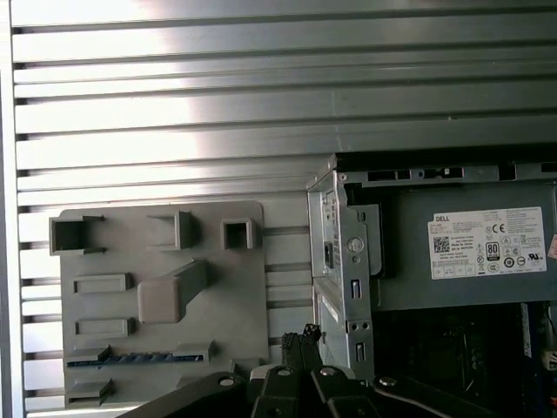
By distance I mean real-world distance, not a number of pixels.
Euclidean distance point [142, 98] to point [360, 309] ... 32.2 cm
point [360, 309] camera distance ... 20.8 cm
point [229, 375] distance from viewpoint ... 10.6 cm
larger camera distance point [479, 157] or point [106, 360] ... Point [106, 360]
